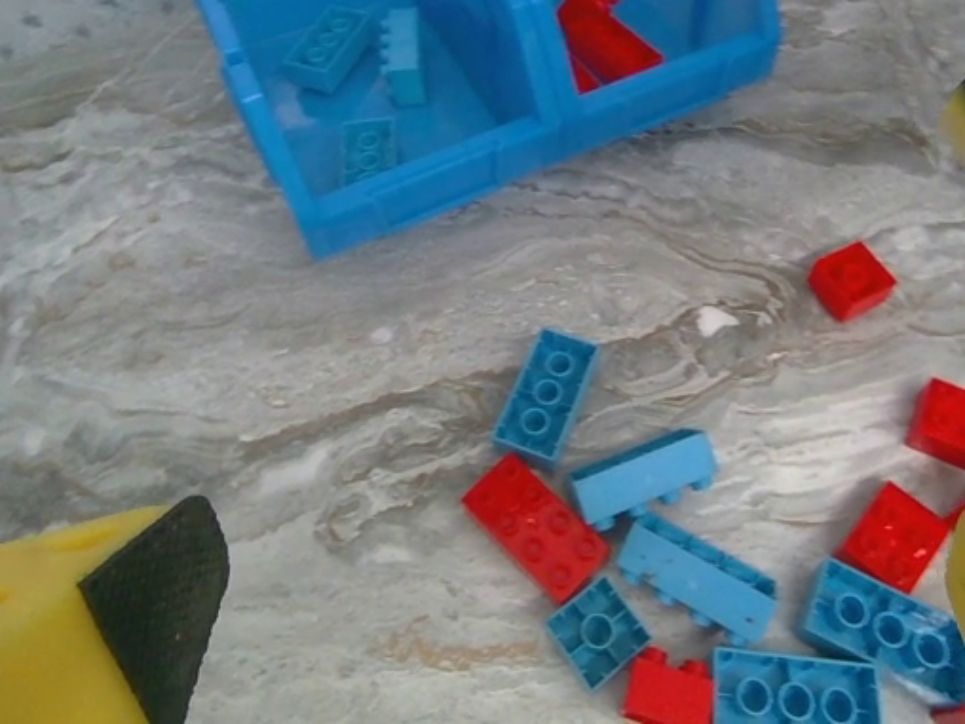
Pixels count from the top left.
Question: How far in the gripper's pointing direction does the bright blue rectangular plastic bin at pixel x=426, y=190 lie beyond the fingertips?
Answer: 31.1 centimetres

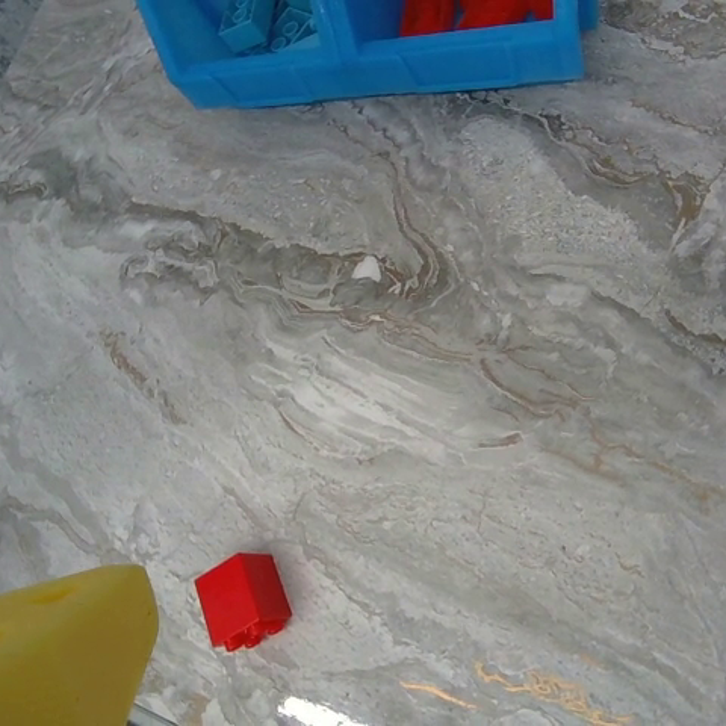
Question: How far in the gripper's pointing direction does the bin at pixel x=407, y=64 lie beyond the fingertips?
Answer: 35.3 centimetres

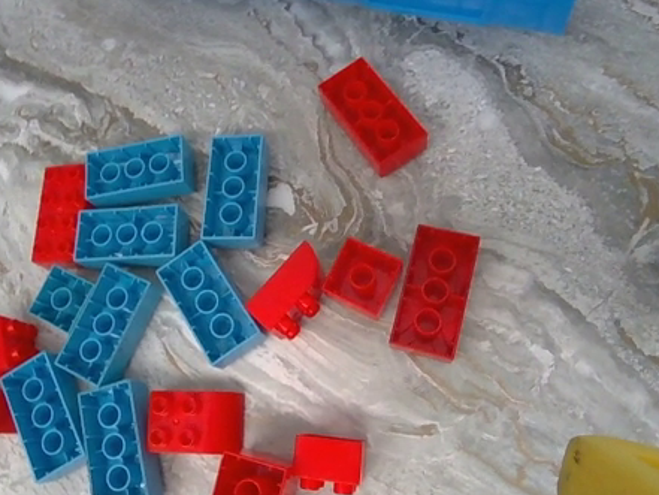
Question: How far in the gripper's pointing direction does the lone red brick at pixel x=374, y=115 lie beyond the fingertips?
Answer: 26.0 centimetres

